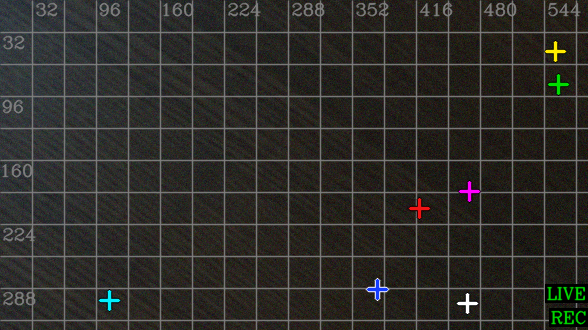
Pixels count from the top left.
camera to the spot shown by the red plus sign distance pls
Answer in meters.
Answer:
That's 0.240 m.
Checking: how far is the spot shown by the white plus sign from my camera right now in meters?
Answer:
It's 0.239 m away.
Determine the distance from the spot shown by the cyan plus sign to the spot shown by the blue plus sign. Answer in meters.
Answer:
Roughly 0.090 m in a straight line.
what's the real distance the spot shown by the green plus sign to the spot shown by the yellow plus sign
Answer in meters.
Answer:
Just about 0.013 m.
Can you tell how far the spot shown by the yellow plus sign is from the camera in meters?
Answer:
0.251 m or so.
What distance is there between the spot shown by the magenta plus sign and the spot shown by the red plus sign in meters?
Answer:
Close to 0.020 m.
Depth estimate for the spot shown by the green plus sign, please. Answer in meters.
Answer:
It's roughly 0.250 m from the lens.
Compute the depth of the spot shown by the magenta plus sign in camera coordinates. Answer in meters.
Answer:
I'd say 0.243 m.
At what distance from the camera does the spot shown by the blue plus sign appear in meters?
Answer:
0.236 m from the camera.
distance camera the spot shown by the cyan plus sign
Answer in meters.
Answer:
Roughly 0.227 m.
